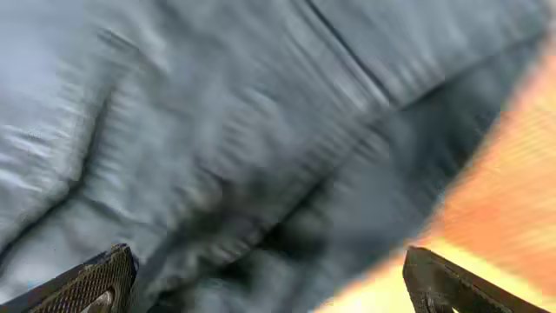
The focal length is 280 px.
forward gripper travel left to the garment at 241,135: 7.2 cm.
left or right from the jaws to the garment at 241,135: Left.
